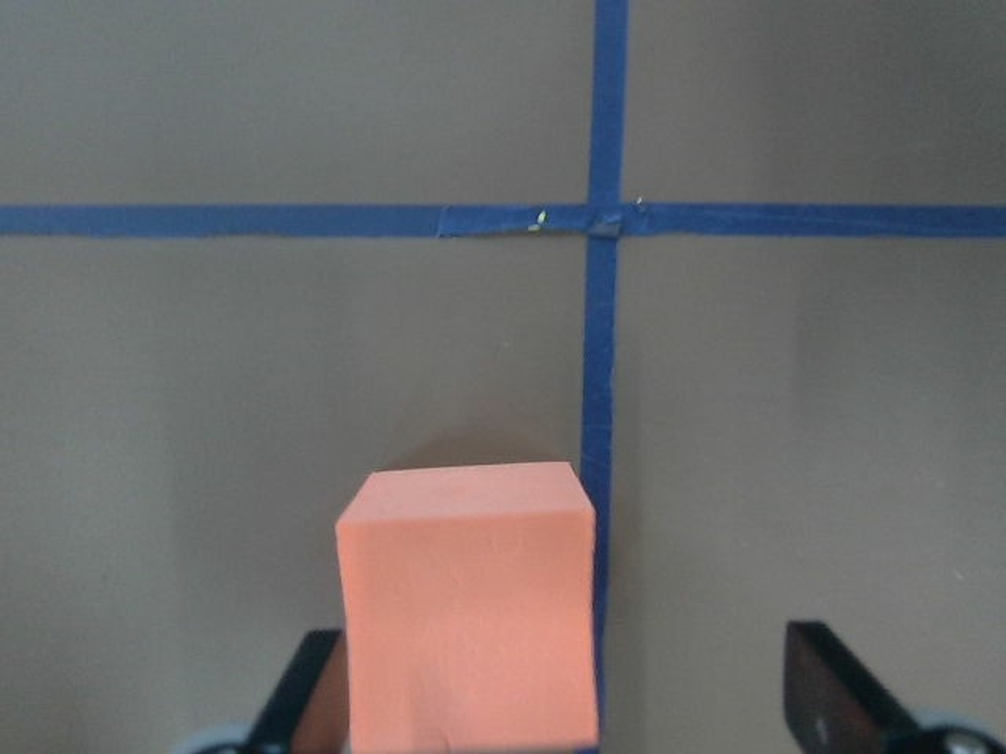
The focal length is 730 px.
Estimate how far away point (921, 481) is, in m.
0.232
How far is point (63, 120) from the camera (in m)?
0.214
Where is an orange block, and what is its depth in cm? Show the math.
Position in the image: (466, 561)
Opposite edges: (347, 614), (590, 603)
Size in pixels = √((590 - 347)² + (614 - 603)²) = 243 px
True size ≈ 5.7 cm
Distance = focal length · true size / size in pixels = 730 · 5.7 / 243 = 17.1 cm
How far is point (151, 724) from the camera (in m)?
0.234
